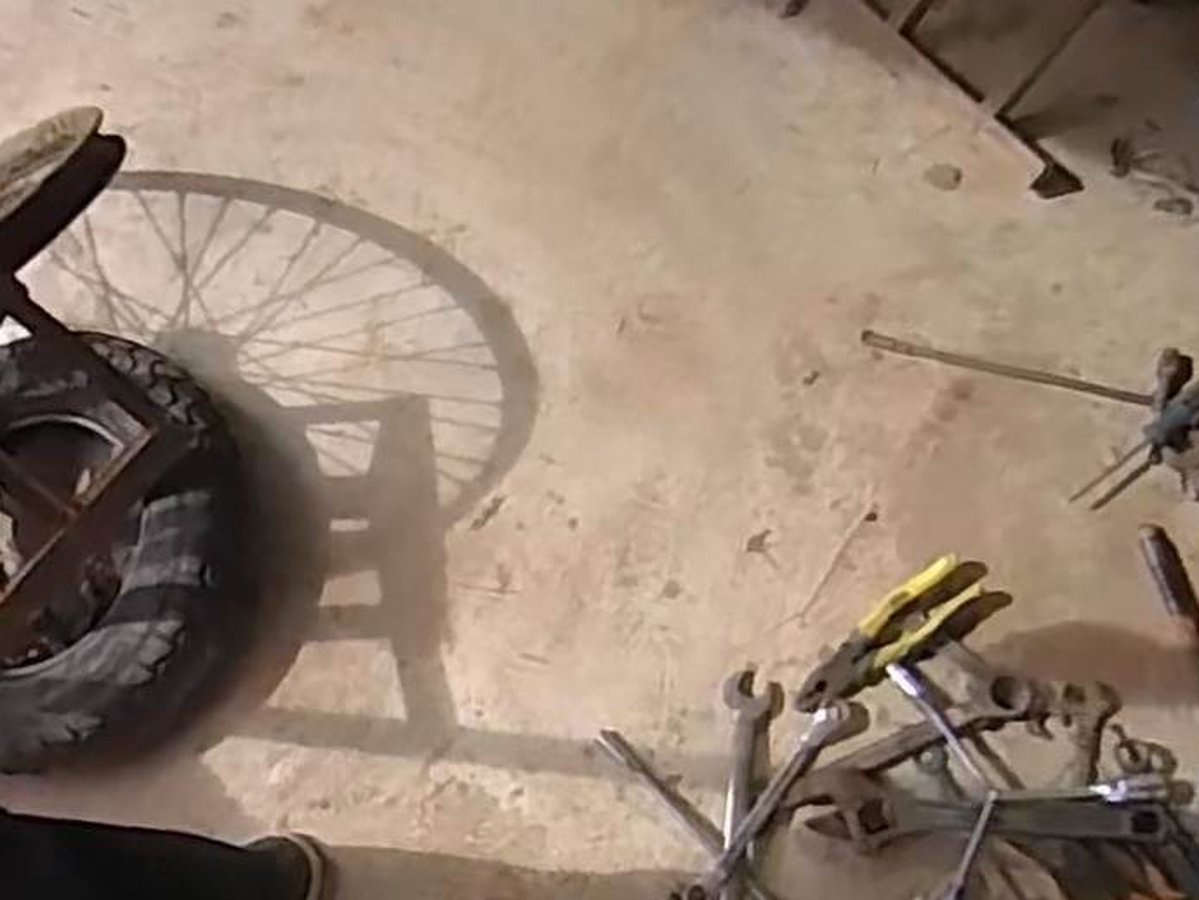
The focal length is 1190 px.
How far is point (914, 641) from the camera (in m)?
1.061
